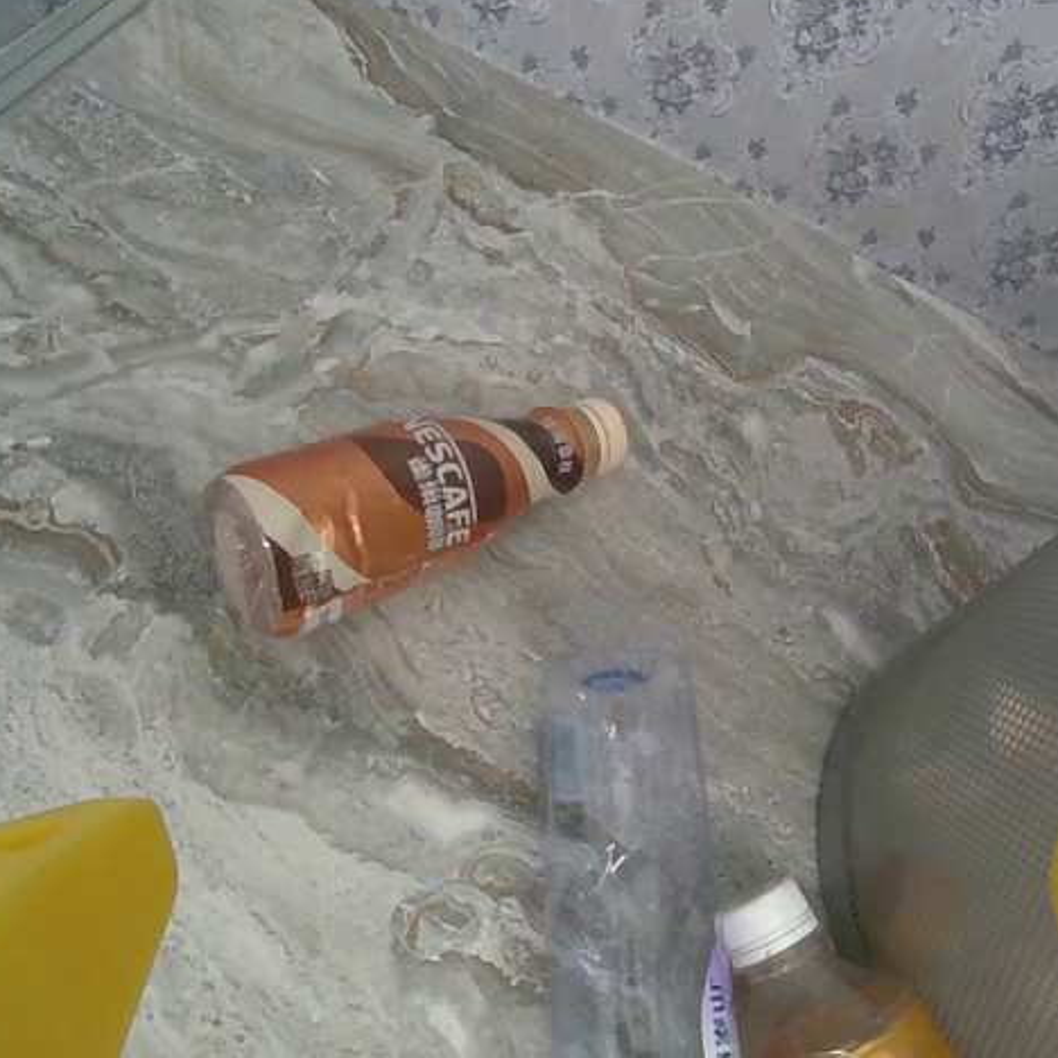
If you read the image row by row starting at the top edge, which of the white-capped bottle seen at [792, 968] or the brown bottle seen at [408, 512] comes up first?
Answer:
the brown bottle
Suppose a pointer is wrongly resting on the white-capped bottle seen at [792, 968] instead of the brown bottle seen at [408, 512]. To fix it, should it slide left or right in the picture?
Answer:
left
If you cropped rows off the bottom of the photo one at a time, which of the brown bottle seen at [408, 512] or the white-capped bottle seen at [792, 968] would disappear first?
Answer:
the white-capped bottle
For someone behind the camera facing the same way, is the white-capped bottle seen at [792, 968] on their left-hand side?
Answer:
no
